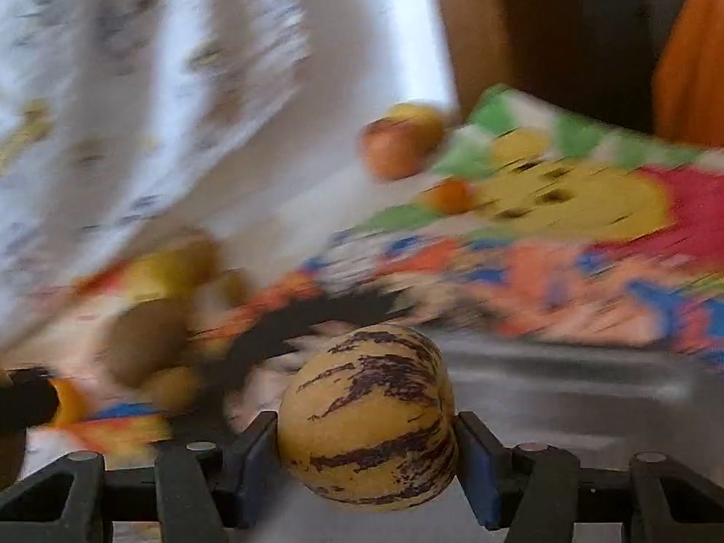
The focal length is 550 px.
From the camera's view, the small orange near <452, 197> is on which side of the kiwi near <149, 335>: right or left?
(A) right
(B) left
A
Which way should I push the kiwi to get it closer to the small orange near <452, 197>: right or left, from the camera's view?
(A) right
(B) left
A
